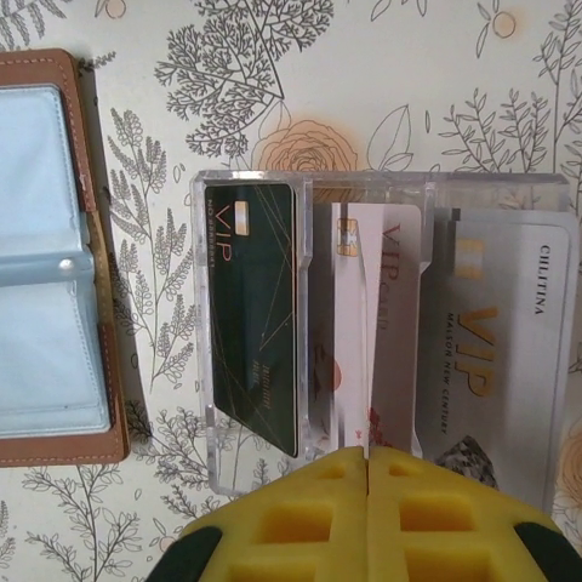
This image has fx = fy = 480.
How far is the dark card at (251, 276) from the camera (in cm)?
16.3
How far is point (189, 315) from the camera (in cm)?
19.0
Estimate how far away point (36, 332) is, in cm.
17.7
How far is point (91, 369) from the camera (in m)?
0.18
